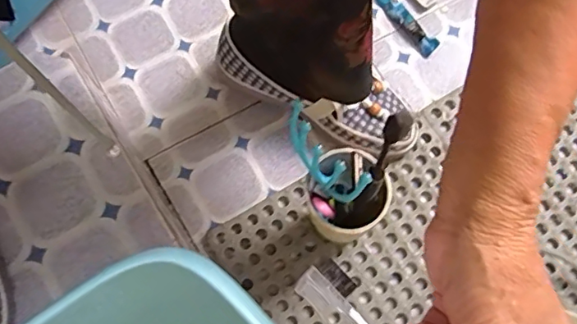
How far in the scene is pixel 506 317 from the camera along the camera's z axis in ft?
0.799

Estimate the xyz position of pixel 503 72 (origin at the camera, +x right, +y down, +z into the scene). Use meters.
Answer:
(0.106, -0.043, 0.257)

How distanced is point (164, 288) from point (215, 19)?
1.334 feet

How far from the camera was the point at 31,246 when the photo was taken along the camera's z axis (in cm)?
48.8

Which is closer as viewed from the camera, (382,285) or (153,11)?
(382,285)

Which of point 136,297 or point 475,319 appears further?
point 136,297

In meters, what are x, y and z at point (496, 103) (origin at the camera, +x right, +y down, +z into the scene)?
(0.103, -0.028, 0.259)

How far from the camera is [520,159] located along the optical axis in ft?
0.812

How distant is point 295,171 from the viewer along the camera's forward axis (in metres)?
0.617

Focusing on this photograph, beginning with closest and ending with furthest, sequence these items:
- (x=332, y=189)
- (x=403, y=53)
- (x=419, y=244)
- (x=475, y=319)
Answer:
(x=475, y=319)
(x=332, y=189)
(x=419, y=244)
(x=403, y=53)

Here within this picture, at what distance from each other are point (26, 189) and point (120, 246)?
0.108m

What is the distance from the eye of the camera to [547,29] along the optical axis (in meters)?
0.245

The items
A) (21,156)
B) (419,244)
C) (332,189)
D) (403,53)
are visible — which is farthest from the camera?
(403,53)

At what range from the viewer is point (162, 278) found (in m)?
0.394

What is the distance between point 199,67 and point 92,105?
175 millimetres

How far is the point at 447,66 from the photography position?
0.662 metres

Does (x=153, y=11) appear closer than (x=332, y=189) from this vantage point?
No

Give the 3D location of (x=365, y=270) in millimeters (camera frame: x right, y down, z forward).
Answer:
(86, 120, 568)

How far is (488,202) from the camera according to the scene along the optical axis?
0.252 metres

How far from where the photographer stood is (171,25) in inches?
27.35

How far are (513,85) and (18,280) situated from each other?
1.447 ft

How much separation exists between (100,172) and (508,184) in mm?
383

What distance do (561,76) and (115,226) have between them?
15.36 inches
